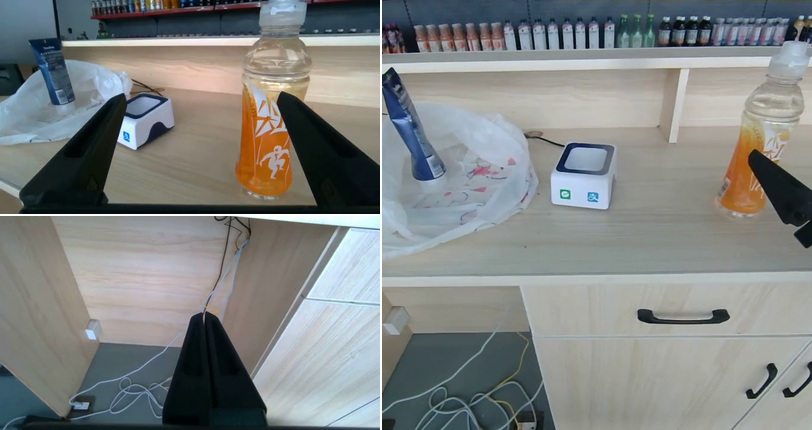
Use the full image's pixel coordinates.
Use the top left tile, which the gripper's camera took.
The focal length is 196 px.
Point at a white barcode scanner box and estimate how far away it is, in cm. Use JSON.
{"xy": [145, 119], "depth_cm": 35.8}
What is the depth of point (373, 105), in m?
0.462
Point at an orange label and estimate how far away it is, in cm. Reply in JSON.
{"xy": [274, 113], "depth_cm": 19.5}
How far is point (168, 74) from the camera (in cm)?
70.5
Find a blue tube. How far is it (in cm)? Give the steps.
Pixel: (52, 71)
Endpoints: (43, 38), (61, 104)
Apparent size = sqrt((61 - 43)^2 + (104 - 38)^2) = 68 px
Physical size ≈ 17.3 cm
Distance from the camera = focal length * physical size / apparent size = 196 * 17.3 / 68 = 49.9 cm
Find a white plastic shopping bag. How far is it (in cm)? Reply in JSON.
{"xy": [35, 113], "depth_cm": 51.5}
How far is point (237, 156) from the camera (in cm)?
33.0
